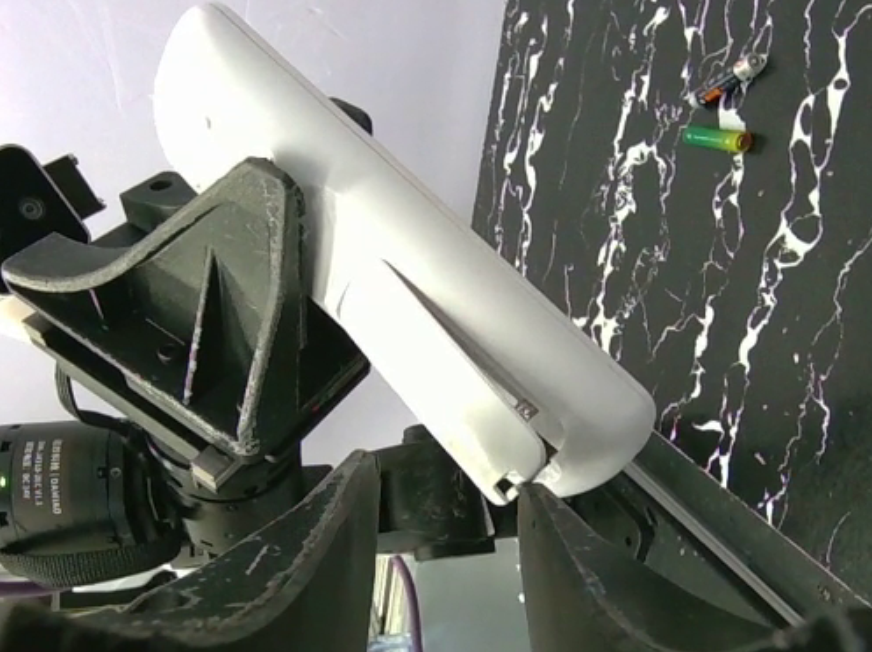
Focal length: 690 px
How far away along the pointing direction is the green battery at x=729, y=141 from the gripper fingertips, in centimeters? 25.0 cm
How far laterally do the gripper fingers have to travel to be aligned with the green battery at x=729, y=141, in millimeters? 145 mm to the right
